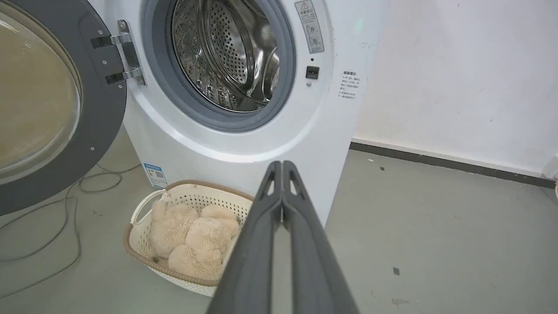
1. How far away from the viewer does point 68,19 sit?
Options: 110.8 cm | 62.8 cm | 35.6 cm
35.6 cm
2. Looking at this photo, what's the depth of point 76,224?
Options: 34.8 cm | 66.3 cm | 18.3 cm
66.3 cm
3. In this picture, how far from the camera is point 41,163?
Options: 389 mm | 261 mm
389 mm
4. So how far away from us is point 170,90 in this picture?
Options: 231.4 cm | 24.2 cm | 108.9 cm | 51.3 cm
51.3 cm
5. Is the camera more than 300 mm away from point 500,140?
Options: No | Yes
Yes
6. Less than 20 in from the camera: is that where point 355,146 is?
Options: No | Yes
No
